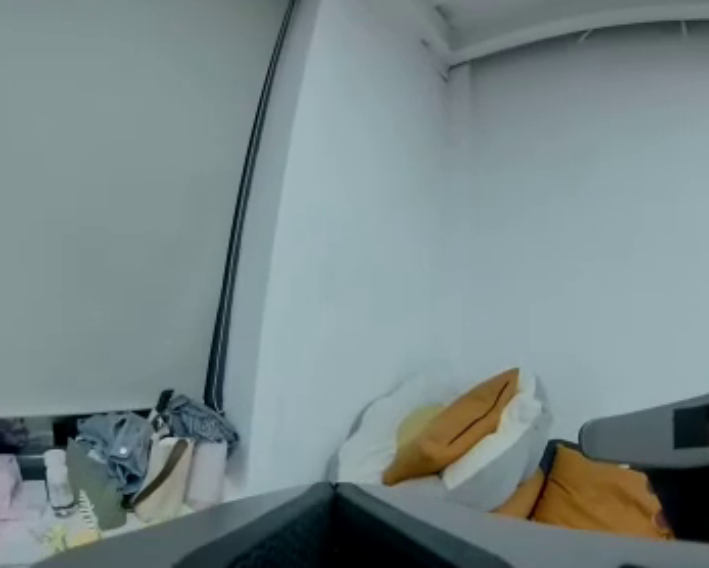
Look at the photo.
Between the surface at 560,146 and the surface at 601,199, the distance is 33.1 centimeters.
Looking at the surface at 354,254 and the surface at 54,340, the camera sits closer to the surface at 54,340.
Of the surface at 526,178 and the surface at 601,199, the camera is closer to the surface at 601,199.
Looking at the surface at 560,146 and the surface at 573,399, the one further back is the surface at 560,146.
